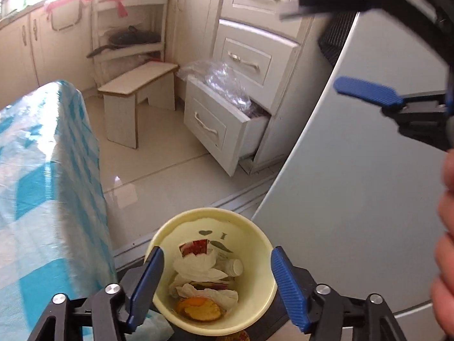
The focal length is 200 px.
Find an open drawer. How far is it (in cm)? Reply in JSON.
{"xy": [218, 125], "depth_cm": 56.8}
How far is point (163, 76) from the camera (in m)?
0.690
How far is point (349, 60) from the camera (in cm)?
16.8
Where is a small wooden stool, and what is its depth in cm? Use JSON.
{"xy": [133, 86], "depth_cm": 58.1}
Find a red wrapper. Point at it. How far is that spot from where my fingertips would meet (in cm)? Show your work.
Where the fingertips would meet: pixel (216, 250), depth ≈ 13.1 cm
Red wrapper: pixel (194, 247), depth ≈ 42.0 cm
Forward = object depth - fingertip depth = 42.0 - 13.1 = 28.9 cm
Right of the fingertips ≈ -4.8 cm
Down from the fingertips ≈ 7.2 cm
Distance = √(forward² + right² + down²) = √(28.9² + (-4.8)² + 7.2²) = 30.2 cm
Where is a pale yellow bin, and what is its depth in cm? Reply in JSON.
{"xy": [250, 237], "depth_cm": 35.8}
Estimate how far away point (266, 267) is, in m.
0.324
